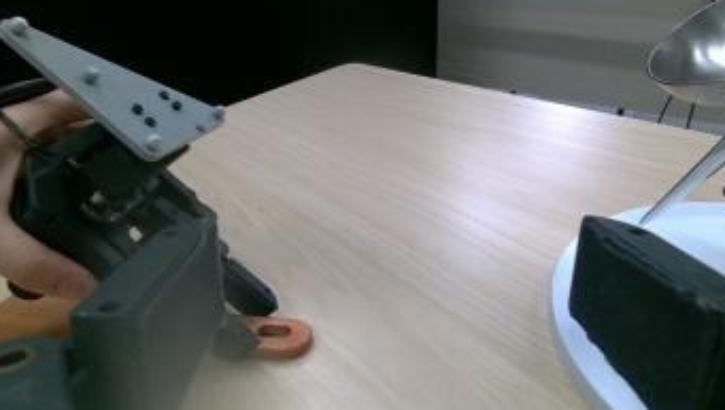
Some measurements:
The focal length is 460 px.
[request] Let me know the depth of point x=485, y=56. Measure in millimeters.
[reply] 1651 mm
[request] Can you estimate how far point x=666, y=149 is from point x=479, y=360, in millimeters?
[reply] 276 mm
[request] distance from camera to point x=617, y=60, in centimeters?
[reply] 135 cm
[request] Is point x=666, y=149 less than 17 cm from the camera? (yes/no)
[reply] no
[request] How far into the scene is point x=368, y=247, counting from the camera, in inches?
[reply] 13 in
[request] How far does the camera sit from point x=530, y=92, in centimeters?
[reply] 159 cm
